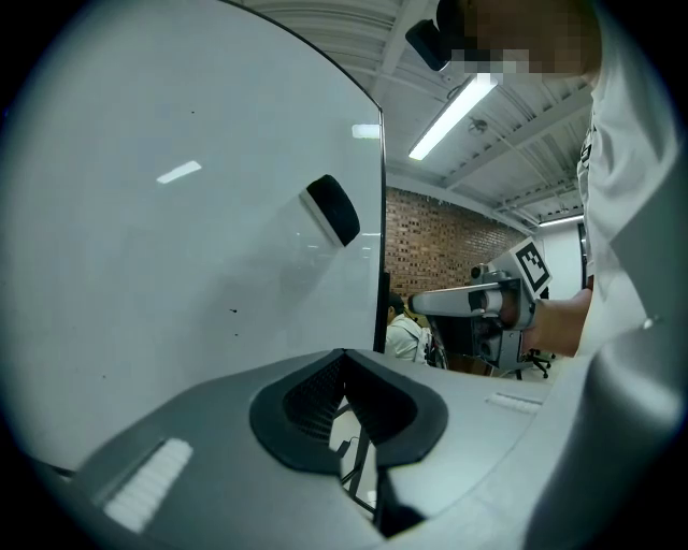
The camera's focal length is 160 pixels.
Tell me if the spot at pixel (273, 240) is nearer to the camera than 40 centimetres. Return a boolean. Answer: true
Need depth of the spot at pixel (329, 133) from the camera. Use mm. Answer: 269 millimetres or so.
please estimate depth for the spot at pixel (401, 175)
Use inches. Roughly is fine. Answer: 103 inches, roughly.
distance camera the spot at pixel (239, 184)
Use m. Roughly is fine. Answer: About 0.17 metres.
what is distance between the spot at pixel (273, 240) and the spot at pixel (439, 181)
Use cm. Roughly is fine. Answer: They're about 365 centimetres apart.
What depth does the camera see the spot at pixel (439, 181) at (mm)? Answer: It's 2706 millimetres away.
